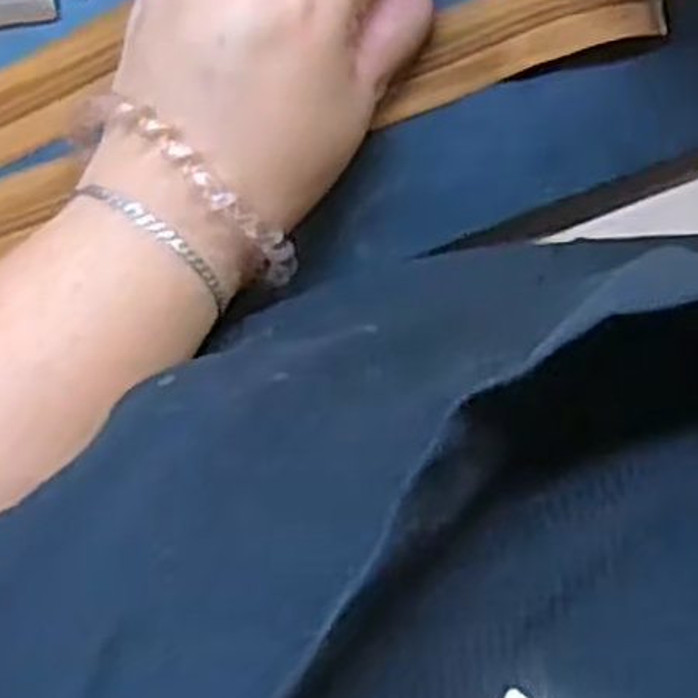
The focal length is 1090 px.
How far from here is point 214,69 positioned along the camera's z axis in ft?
1.023

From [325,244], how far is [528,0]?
109 mm

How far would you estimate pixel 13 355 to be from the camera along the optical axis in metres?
0.303

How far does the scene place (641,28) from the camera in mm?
353

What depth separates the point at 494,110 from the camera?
14.31 inches

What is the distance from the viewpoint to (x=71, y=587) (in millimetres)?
207

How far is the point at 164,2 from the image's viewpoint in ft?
1.046

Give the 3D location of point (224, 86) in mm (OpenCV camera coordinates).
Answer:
(-36, -77, 313)

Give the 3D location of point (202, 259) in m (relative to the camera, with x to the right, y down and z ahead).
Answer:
(-0.044, -0.028, 0.330)

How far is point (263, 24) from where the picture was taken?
1.004 feet

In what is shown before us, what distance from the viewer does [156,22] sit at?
322mm

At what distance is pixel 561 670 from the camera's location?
0.615 ft

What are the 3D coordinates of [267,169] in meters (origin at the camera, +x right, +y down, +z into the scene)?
(-0.024, -0.055, 0.323)
